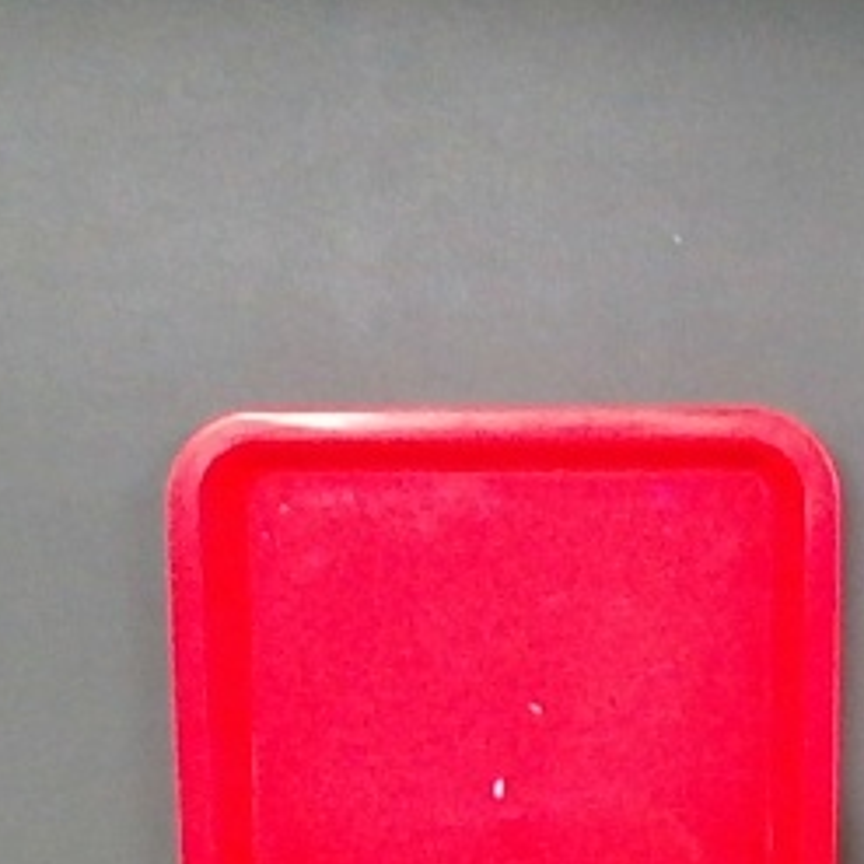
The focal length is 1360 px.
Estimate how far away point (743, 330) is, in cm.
54.5
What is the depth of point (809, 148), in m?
0.537
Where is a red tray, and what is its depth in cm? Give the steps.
Location: (501, 659)
Edges: (183, 813), (834, 813)
Apparent size = 834 - 183 = 651 px
Real size ≈ 26.8 cm
Depth = focal length × real size / apparent size = 1360 × 26.8 / 651 = 56.0 cm
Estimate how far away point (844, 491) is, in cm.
55.1
